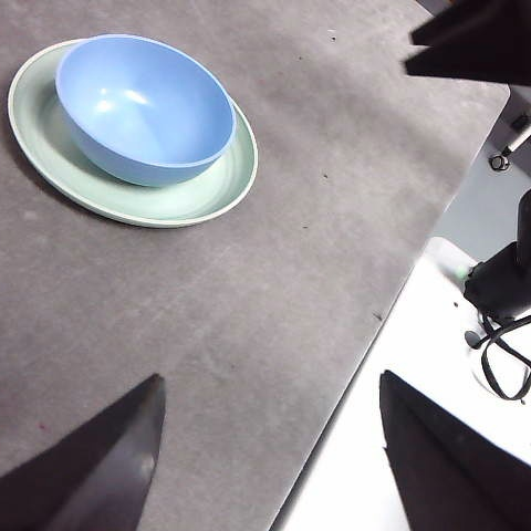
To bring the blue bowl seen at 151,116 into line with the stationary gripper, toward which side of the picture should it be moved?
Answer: Right
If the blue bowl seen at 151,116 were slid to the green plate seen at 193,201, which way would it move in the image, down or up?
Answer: Down
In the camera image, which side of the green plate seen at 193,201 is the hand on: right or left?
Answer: Right
